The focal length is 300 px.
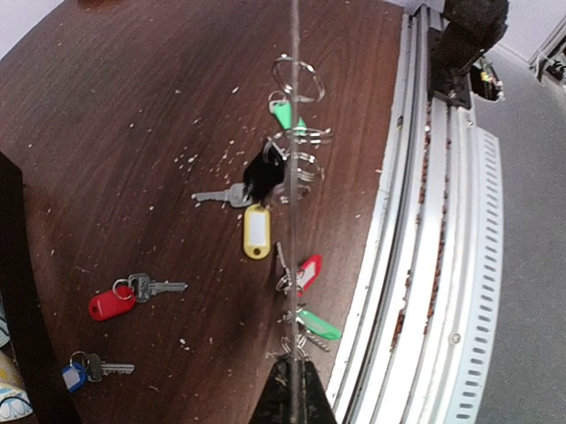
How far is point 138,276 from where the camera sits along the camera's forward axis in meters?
0.23

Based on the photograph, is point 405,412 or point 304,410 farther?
point 405,412

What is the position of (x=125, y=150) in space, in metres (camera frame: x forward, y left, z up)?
(0.274, 0.175, 0.074)

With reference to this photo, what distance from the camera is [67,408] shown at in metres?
0.16

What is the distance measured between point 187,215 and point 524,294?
0.37 metres

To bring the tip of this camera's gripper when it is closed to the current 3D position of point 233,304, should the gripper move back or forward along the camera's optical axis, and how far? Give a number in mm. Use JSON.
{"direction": "forward", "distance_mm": 140}

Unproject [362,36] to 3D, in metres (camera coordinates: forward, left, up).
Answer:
(0.385, -0.107, 0.280)

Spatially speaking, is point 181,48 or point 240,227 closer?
point 240,227

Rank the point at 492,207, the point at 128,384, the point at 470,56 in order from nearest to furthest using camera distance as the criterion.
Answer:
the point at 128,384 → the point at 492,207 → the point at 470,56

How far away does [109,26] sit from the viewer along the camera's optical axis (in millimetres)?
354

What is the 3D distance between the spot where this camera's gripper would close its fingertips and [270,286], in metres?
0.15

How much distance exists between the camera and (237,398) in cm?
20.6

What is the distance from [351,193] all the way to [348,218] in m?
0.03

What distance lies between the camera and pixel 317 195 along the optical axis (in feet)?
0.91

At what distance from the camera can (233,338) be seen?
8.80 inches

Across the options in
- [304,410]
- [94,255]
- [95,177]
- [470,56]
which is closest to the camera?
[304,410]

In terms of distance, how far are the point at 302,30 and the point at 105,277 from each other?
0.40 meters

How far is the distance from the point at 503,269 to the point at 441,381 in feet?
0.46

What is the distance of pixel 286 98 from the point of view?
1.039 feet

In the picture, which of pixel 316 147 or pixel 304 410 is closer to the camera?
pixel 304 410

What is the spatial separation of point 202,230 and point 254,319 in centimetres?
8.9

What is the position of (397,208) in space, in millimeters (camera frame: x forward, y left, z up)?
(283, -105, 13)

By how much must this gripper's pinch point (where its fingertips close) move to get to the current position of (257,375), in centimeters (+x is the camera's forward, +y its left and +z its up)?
(12.1, 2.8, -7.1)

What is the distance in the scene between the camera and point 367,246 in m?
0.27

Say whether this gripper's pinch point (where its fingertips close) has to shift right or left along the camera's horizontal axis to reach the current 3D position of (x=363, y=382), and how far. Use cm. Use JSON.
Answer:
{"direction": "right", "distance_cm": 5.9}

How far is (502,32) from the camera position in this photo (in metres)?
0.26

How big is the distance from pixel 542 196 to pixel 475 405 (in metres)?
0.29
